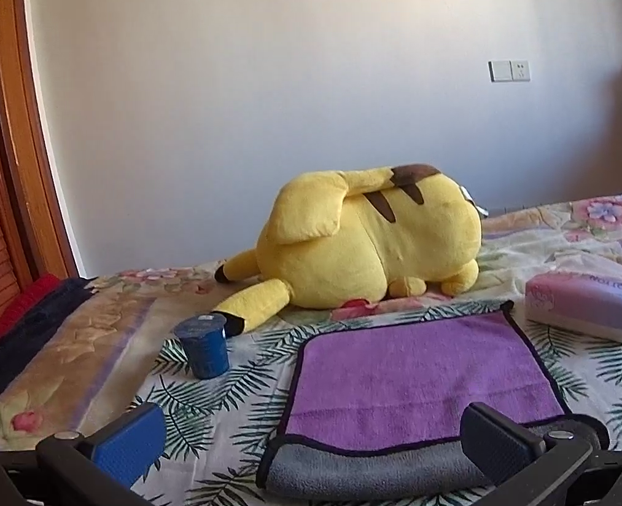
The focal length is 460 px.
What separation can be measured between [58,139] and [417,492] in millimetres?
1994

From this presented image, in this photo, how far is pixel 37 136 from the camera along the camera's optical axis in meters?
1.672

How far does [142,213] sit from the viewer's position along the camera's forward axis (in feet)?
6.059

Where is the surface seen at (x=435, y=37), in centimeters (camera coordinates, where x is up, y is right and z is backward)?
(85.2, 47.5, -160.2)

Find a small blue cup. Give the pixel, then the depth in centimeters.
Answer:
[205, 345], 54.5 centimeters

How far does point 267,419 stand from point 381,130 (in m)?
1.454

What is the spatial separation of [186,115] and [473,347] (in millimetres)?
1535

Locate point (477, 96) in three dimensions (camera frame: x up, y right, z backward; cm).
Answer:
(63.3, 65.1, -165.7)

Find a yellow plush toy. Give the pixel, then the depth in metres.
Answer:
[373,238], 0.754 metres

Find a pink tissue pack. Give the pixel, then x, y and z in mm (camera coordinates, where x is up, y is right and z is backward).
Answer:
(584, 302), at (-55, 344, -499)

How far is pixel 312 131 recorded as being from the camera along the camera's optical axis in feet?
5.685

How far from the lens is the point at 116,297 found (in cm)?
88.1

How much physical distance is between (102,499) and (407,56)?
5.933 ft

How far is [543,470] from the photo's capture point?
2.88 inches

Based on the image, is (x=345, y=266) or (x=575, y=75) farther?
(x=575, y=75)

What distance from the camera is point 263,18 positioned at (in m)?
1.604

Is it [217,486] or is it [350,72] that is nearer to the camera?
[217,486]

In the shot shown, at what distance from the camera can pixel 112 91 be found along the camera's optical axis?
1.692m

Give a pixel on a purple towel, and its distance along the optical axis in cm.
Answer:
(409, 373), 49.5 cm

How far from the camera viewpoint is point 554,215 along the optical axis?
1000mm

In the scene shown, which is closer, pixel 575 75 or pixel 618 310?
pixel 618 310
